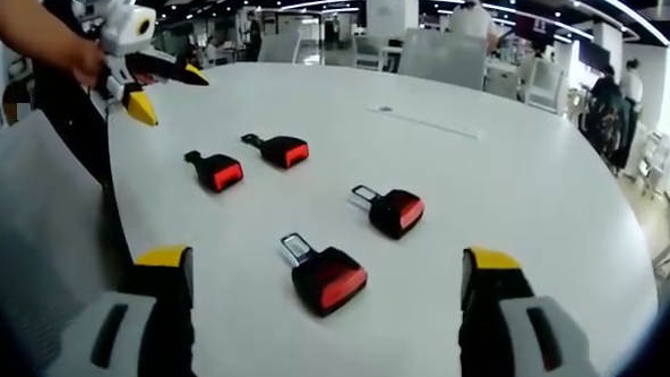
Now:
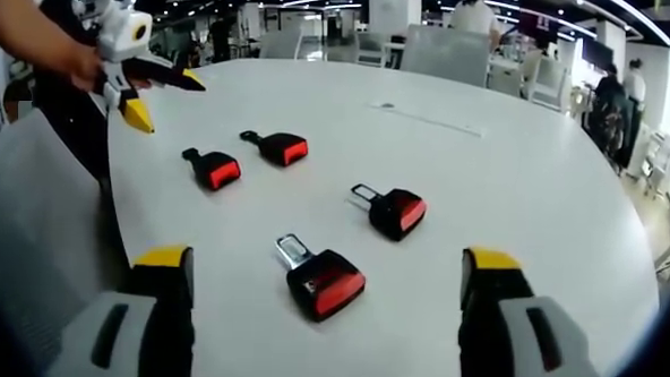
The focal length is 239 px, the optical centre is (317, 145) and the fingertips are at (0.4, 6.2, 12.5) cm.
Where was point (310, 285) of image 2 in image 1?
[314, 281]
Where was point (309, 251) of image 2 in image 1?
[312, 249]
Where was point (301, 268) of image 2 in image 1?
[305, 266]
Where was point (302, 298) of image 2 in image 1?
[307, 294]
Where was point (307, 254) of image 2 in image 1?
[310, 252]
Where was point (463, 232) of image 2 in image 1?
[462, 232]
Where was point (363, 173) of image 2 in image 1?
[363, 175]
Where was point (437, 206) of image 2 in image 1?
[434, 205]
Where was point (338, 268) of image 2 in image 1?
[342, 265]
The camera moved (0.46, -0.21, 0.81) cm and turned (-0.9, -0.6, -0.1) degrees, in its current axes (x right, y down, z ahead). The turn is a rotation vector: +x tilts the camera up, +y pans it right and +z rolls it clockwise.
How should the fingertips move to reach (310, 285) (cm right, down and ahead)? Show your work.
In image 1: (314, 281)
Lens distortion: too large to triangulate
Estimated depth ≈ 15.4 cm
Right of the camera ≈ -0.5 cm
Down from the camera ≈ 10.3 cm
From the fingertips = (right, down, depth) − fingertips = (-0.5, 10.3, 15.4) − (0.4, 6.2, 12.5) = (-0.9, 4.1, 2.9) cm
Between the fingers? no
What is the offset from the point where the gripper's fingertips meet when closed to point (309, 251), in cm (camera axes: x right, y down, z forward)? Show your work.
In image 1: (312, 249)
Lens distortion: small
Corrected for the turn = (312, 249) rotated by (0.9, 0.6, 0.1) degrees = (314, 245)
Disparity in y = 245 − 251 = -6 px, too small to triangulate
Estimated depth ≈ 20.3 cm
Right of the camera ≈ -0.8 cm
Down from the camera ≈ 9.7 cm
From the fingertips = (right, down, depth) − fingertips = (-0.8, 9.7, 20.3) − (0.4, 6.2, 12.5) = (-1.2, 3.5, 7.8) cm
Between the fingers? no
